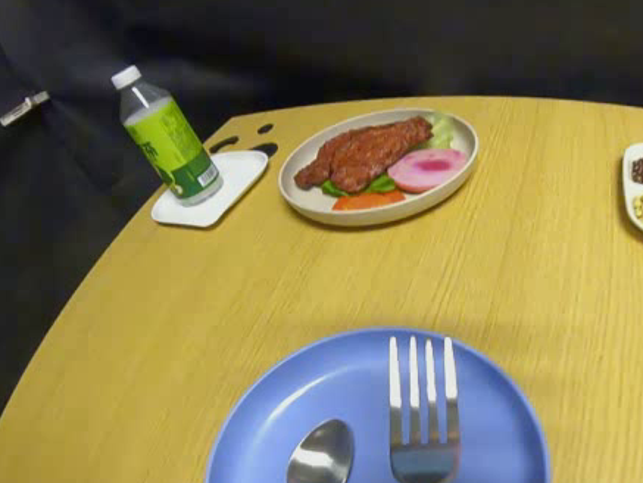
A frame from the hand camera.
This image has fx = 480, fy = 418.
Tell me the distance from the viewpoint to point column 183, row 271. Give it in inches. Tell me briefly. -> Its depth is about 19.4 in.
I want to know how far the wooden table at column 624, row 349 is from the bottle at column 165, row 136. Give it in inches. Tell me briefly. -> They're about 20.3 in apart.
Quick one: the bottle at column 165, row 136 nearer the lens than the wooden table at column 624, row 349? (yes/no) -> No
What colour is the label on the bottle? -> The bottle's label is green.
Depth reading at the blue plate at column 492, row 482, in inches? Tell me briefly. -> 8.4 in, roughly.
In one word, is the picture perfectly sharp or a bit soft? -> Soft
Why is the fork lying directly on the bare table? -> It isn't; it's on a plate.
